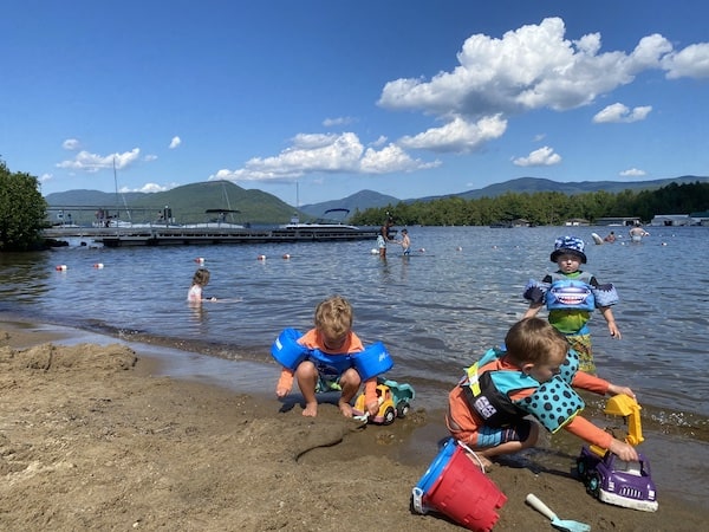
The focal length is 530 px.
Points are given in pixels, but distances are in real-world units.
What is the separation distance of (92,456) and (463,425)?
267 centimetres

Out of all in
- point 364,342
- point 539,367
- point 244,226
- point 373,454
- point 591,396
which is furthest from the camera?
point 244,226

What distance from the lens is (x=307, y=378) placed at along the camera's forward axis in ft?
16.6

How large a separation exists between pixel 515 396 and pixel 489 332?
6.09 metres

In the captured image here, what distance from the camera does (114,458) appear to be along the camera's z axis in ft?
12.1

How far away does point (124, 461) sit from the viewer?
3.66 m

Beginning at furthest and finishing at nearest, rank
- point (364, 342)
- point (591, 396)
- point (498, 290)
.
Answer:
1. point (498, 290)
2. point (364, 342)
3. point (591, 396)

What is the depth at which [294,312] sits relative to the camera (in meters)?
12.2

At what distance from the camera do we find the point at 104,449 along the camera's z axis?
384cm

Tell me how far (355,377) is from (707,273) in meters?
20.7

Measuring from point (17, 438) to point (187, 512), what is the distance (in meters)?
1.94

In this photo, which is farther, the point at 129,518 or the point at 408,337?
the point at 408,337

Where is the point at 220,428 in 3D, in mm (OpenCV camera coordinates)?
(-1208, 1464, 4738)

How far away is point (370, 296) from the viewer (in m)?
15.0

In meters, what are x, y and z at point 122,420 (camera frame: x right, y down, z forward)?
(-2.10, 1.39, 4.75)

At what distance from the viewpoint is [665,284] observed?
17.1 metres

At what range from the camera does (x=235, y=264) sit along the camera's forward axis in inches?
1145

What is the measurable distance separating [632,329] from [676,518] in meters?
7.28

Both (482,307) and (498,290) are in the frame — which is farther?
(498,290)

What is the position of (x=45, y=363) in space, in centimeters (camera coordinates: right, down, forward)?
(-395, 125, 673)

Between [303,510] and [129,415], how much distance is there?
2.65 m

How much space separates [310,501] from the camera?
3.10 metres

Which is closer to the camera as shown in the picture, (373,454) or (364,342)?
(373,454)
